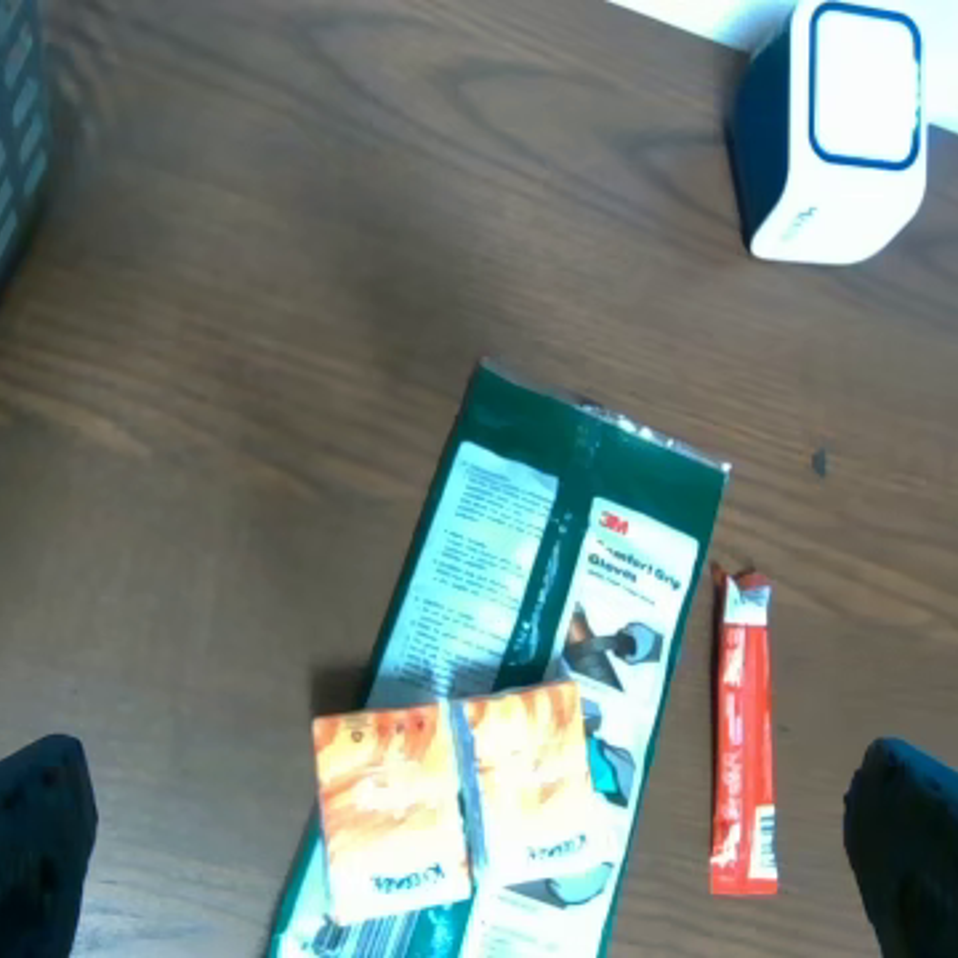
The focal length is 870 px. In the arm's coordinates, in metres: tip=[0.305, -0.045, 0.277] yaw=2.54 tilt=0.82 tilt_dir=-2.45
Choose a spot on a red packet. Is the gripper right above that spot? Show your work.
Red packet: at (743, 810)
Spot straight below the gripper: (263, 771)
Error right in the picture ≈ 0.217 m
Error up in the picture ≈ -0.016 m
Picture right, in the arm's axes = (cos(yaw), sin(yaw)) = (cos(2.54), sin(2.54)) = (-0.824, 0.566)
Picture up, in the arm's axes = (-sin(yaw), cos(yaw)) = (-0.566, -0.824)
Move = error right × picture right + error up × picture up = 0.217 × (-0.824, 0.566) + (-0.016) × (-0.566, -0.824) = (-0.170, 0.136) m
Target = tip + move = (0.305, -0.045) + (-0.170, 0.136) = (0.135, 0.091) m
Length of the move = √((-0.170)² + 0.136²) = 0.218 m
Lined up (within 0.02 m)? 0.218 ≥ 0.02, so no
